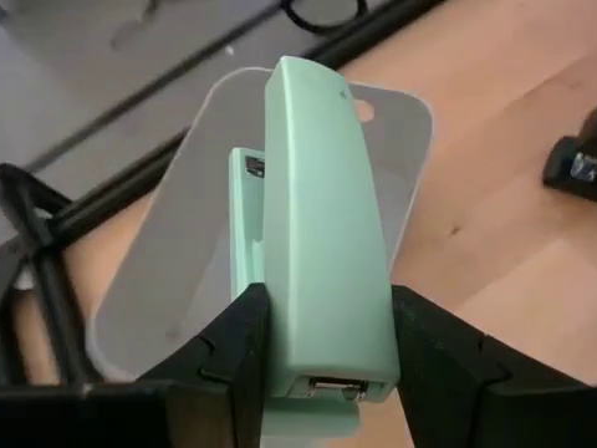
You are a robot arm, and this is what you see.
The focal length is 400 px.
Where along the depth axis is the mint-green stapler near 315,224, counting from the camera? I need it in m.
0.099 meters
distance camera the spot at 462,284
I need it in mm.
254 millimeters
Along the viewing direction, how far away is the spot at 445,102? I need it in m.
0.307 meters
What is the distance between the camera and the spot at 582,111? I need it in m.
0.281 meters
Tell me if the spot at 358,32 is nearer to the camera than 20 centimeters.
No
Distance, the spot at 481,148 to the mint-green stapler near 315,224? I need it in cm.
23.1 centimeters
